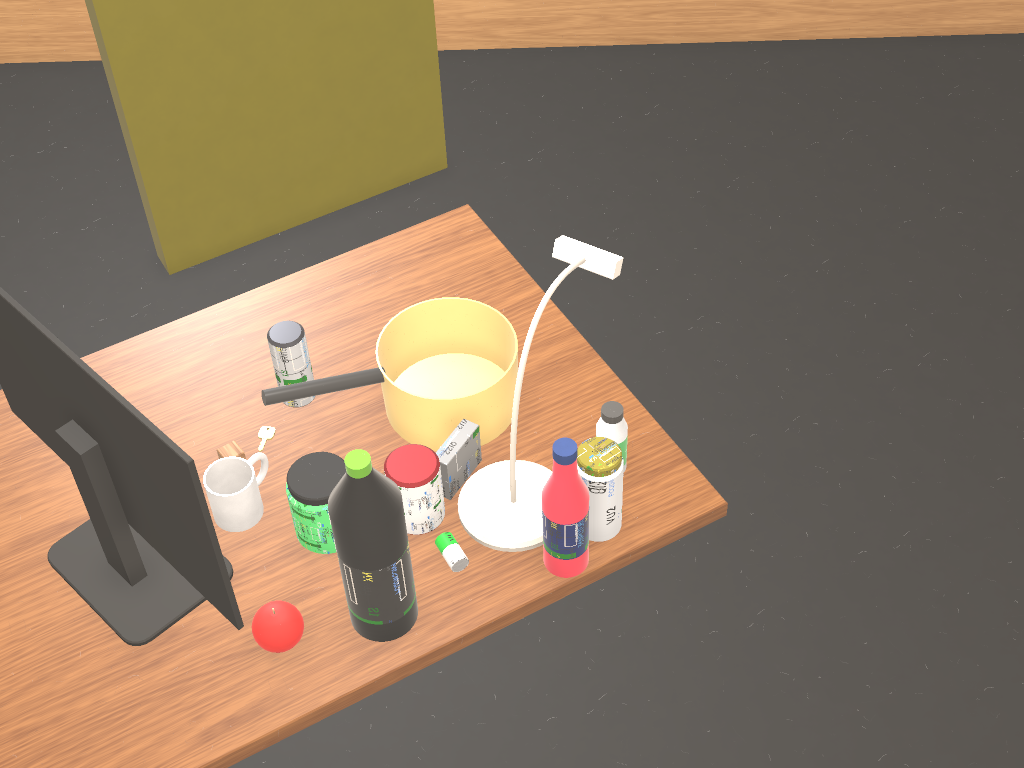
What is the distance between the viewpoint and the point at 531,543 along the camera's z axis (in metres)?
1.946

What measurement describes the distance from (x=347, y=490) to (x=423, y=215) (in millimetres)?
2250

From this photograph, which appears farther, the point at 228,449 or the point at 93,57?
the point at 93,57

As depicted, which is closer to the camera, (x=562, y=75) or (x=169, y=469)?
(x=169, y=469)

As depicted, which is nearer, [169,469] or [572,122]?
[169,469]

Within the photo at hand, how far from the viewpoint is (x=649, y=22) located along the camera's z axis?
4296mm

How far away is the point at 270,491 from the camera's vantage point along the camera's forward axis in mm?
2040

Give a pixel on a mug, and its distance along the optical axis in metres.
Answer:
[235, 491], 2.032 metres

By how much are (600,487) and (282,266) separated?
6.722 feet

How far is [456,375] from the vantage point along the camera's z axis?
7.124ft

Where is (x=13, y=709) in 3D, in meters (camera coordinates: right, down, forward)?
(-0.619, 0.404, 1.819)

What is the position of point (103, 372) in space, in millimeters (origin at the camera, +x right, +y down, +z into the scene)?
(-615, -17, 2206)

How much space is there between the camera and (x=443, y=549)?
193.6 centimetres

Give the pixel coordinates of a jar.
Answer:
[602,485]

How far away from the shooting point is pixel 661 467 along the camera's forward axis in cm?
204.5

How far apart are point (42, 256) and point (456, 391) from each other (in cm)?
203.6

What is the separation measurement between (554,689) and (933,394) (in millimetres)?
1166

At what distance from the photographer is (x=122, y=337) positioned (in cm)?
359.2

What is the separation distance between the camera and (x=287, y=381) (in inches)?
82.62
